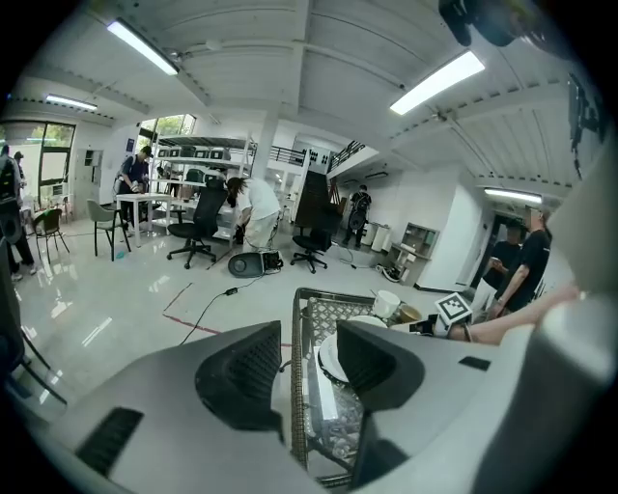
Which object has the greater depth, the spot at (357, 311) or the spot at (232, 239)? the spot at (232, 239)
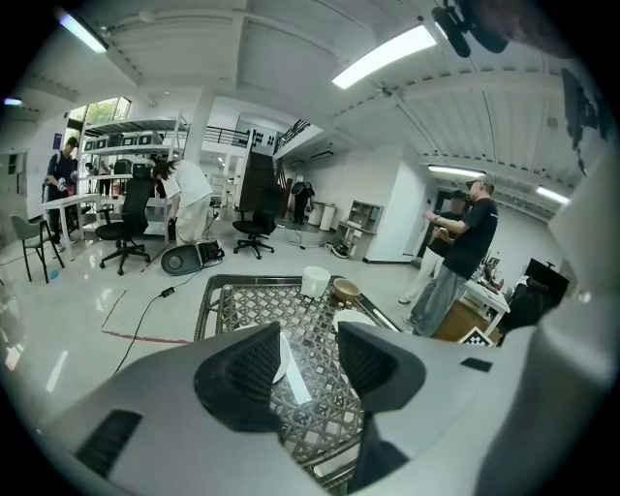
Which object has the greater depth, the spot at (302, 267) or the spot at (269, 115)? the spot at (269, 115)
